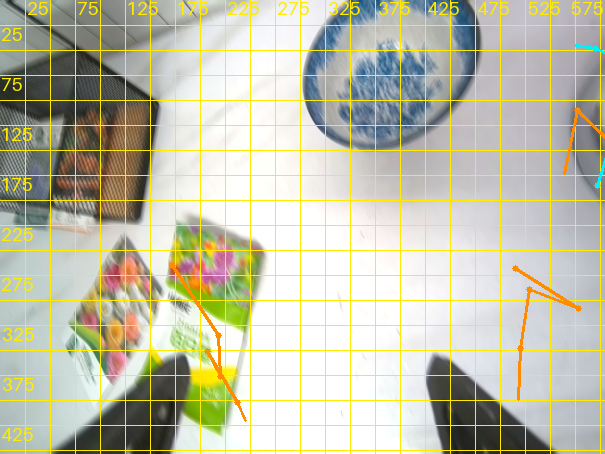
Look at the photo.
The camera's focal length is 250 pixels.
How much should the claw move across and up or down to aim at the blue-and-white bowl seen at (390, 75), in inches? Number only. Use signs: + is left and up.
(-2.7, 3.9)
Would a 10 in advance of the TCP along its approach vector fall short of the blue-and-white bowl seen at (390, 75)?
No
